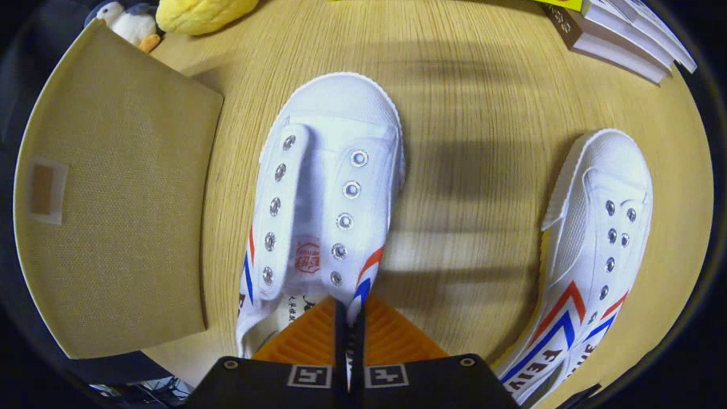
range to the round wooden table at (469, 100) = 15 cm
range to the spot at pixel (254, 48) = 20 cm
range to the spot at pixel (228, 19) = 20 cm
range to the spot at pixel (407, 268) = 16 cm
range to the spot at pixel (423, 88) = 16 cm
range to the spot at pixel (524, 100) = 14 cm
